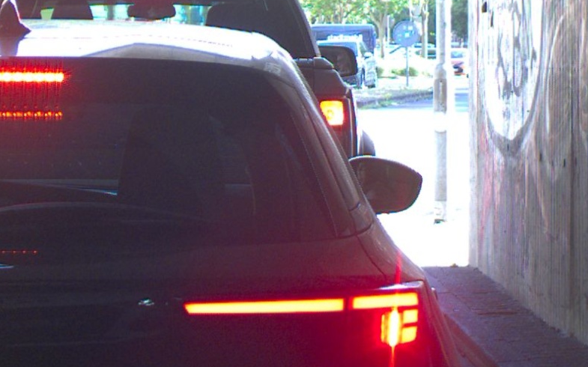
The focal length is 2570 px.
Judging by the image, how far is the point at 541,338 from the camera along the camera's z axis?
1182 cm

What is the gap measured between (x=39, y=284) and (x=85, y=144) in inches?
14.6

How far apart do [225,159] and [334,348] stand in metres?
0.53

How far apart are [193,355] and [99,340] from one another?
160mm

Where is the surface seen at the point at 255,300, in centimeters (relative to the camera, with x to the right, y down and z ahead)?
(-7, 20, 438)

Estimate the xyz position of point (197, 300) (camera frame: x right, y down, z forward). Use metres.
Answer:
(-0.16, 0.20, 4.34)

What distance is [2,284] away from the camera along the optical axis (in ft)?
14.3

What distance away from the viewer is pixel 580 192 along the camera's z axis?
12.3 metres

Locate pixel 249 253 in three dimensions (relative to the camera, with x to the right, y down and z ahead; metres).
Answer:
(-0.08, 0.12, 4.53)

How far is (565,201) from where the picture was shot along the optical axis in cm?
1277

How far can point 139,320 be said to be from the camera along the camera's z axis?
4318 mm

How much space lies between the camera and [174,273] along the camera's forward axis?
449 centimetres

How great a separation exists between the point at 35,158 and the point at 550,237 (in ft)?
29.7

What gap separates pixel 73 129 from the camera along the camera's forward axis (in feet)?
15.3

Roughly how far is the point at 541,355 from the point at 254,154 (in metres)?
7.24

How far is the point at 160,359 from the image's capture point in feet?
14.1

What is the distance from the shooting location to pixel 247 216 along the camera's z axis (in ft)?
15.1
